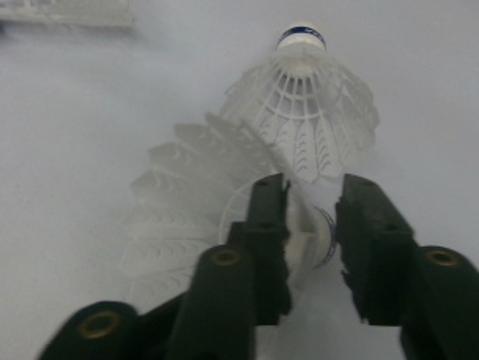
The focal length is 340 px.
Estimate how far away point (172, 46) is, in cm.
18.1
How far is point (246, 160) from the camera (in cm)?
15.7
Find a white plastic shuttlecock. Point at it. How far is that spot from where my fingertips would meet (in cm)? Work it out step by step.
Where the fingertips would meet: pixel (305, 205), depth ≈ 11.2 cm
White plastic shuttlecock: pixel (303, 101), depth ≈ 17.2 cm
Forward = object depth - fingertip depth = 17.2 - 11.2 = 6.0 cm
Right of the fingertips ≈ 0.4 cm
Down from the fingertips ≈ -4.8 cm
Distance = √(forward² + right² + down²) = √(6.0² + 0.4² + (-4.8)²) = 7.7 cm
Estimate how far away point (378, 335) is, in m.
0.150
